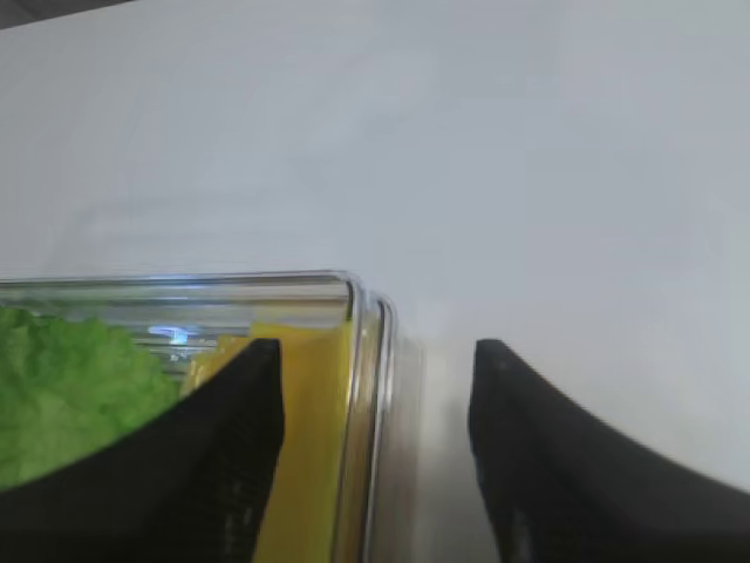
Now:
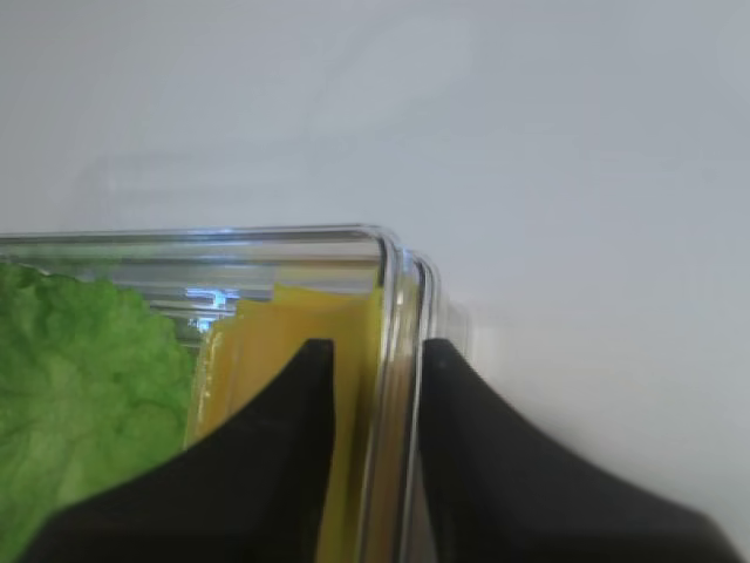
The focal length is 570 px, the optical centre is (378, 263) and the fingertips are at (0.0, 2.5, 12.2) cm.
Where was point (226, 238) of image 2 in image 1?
[208, 282]
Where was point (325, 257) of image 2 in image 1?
[302, 296]
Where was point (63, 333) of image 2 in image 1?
[53, 369]
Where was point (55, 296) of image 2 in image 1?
[46, 335]
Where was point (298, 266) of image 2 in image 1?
[277, 305]
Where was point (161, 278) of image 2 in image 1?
[147, 318]
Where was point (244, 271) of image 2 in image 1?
[225, 310]
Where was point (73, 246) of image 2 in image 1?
[64, 290]
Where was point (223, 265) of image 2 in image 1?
[205, 305]
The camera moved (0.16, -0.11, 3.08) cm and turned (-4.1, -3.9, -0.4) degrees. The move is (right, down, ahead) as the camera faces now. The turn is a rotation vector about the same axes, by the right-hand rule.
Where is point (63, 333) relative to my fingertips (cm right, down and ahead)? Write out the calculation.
Same point in image 1: (53, 369)
Lens distortion: small
With the camera's turn undone = (53, 369) rotated by (4.1, 3.9, 0.4) degrees = (105, 322)
Shift in x = 105 − 63 = 42 px
Pixels from centre = 105 − 378 = -273 px
Depth = (focal length × move right − pixels from centre × move ahead) ÷ shift = (570 × 0.16 − (-273) × 3.08) ÷ 42 = (91.2 − (-840.84)) ÷ 42 = 932.04 ÷ 42 = 22.2 cm
Right of the camera ≈ -12.1 cm
Down from the camera ≈ 2.7 cm
Offset = (right, down, depth) − fingertips = (-12.1, 2.7, 22.2) − (0.0, 2.5, 12.2) = (-12.1, 0.2, 10.0) cm
Is that point where the fingertips would close? no
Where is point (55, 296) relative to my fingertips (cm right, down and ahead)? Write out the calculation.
Same point in image 1: (46, 335)
Lens distortion: small
With the camera's turn undone = (46, 335) rotated by (4.1, 3.9, 0.4) degrees = (98, 290)
Shift in x = 98 − 55 = 43 px
Pixels from centre = 98 − 378 = -280 px
Depth = (focal length × move right − pixels from centre × move ahead) ÷ shift = (570 × 0.16 − (-280) × 3.08) ÷ 43 = (91.2 − (-862.4)) ÷ 43 = 953.6 ÷ 43 = 22.2 cm
Right of the camera ≈ -12.4 cm
Down from the camera ≈ 1.2 cm
Offset = (right, down, depth) − fingertips = (-12.4, 1.2, 22.2) − (0.0, 2.5, 12.2) = (-12.4, -1.3, 10.0) cm
Is that point where the fingertips would close? no
